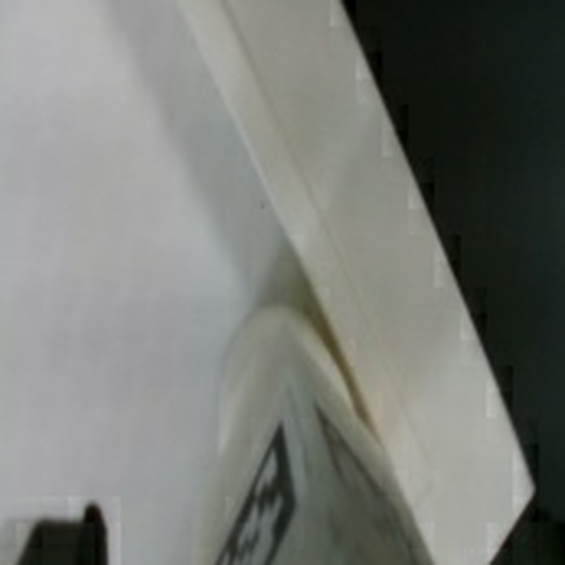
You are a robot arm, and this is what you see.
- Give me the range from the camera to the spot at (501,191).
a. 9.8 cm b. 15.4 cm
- b
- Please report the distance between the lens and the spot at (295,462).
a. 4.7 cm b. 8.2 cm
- b
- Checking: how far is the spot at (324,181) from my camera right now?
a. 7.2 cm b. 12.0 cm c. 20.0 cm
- b
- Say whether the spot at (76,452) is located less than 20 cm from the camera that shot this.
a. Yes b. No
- a
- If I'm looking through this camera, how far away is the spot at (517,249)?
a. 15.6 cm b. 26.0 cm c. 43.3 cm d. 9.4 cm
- a
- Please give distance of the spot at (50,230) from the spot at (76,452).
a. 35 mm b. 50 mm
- a
